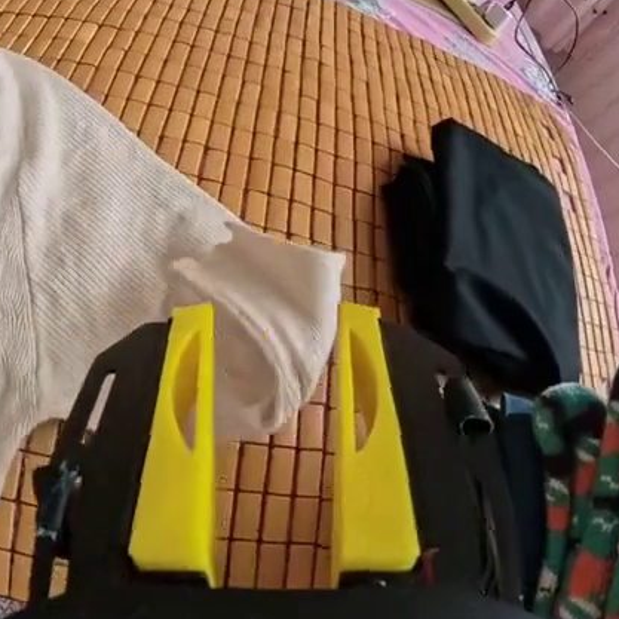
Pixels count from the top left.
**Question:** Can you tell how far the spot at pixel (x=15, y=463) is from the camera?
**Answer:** 28.3 cm.

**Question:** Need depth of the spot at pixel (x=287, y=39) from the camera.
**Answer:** 55.6 cm.

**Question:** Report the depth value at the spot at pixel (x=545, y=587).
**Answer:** 26.4 cm.

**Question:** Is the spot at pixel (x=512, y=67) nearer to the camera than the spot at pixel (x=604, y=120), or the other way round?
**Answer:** The spot at pixel (x=512, y=67).

